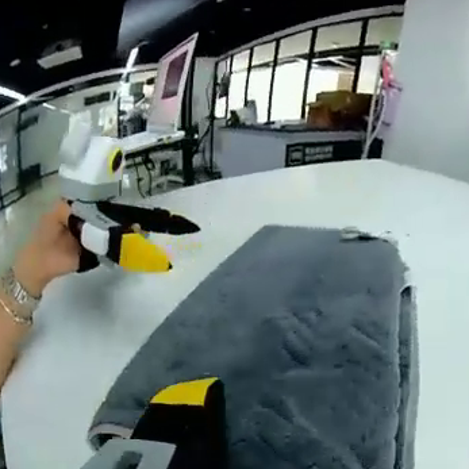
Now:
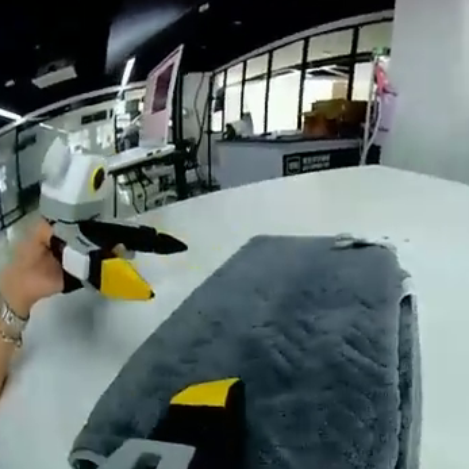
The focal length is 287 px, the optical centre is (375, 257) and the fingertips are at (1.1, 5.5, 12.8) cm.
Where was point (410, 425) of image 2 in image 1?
[408, 401]
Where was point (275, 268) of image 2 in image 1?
[286, 255]
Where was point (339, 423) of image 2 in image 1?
[348, 396]
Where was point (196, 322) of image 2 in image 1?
[213, 302]
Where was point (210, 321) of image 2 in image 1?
[226, 302]
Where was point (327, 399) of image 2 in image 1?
[338, 375]
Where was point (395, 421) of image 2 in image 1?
[395, 396]
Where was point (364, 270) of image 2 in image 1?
[368, 262]
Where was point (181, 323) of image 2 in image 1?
[199, 303]
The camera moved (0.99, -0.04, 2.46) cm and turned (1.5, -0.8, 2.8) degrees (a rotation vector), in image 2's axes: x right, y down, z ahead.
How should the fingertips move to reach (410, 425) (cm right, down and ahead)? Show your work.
Same point in image 1: (408, 401)
Lens distortion: too large to triangulate
Depth by eye ~ 15.5 cm
Right of the camera ~ 2.1 cm
Down from the camera ~ 10.4 cm
Offset = (right, down, depth) - fingertips = (2.1, 10.4, 15.5) - (1.1, 5.5, 12.8) = (1.0, 4.9, 2.7) cm
Between the fingers? no
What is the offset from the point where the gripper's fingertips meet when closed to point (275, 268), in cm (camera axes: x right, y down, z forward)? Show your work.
Same point in image 1: (286, 255)
Lens distortion: too large to triangulate
Depth by eye ~ 27.9 cm
Right of the camera ~ -10.2 cm
Down from the camera ~ 1.1 cm
Offset = (right, down, depth) - fingertips = (-10.2, 1.1, 27.9) - (1.1, 5.5, 12.8) = (-11.3, -4.4, 15.1) cm
Between the fingers? no
